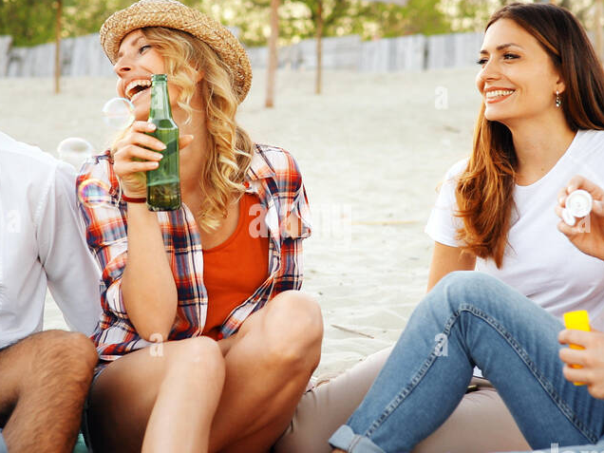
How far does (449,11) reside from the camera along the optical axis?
106 feet

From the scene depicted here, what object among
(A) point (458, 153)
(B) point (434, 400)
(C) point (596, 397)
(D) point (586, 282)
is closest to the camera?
(C) point (596, 397)

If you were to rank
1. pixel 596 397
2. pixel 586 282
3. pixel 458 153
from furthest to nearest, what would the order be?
pixel 458 153 → pixel 586 282 → pixel 596 397

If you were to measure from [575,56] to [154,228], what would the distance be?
1.44m

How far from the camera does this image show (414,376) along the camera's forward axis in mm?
2443

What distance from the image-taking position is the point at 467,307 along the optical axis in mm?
2418

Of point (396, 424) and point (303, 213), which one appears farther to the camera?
point (303, 213)

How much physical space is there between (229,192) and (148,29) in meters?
0.55

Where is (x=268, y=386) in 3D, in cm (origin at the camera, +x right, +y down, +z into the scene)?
(-9, 45, 265)

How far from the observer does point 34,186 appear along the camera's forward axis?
318 centimetres

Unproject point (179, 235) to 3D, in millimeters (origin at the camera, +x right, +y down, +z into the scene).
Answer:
(-364, 26, 2841)

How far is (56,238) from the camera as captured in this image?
3.25m

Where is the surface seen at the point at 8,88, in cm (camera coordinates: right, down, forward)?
(-621, -290, 2022)

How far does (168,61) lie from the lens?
114 inches

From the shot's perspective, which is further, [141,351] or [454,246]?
[454,246]

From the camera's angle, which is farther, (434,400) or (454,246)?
(454,246)

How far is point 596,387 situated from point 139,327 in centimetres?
134

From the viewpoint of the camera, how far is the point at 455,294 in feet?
7.99

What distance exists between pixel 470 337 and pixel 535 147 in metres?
0.92

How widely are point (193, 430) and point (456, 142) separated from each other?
36.5 feet

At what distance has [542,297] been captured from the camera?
296 centimetres

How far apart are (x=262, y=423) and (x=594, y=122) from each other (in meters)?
1.42

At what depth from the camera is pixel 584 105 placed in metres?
3.06
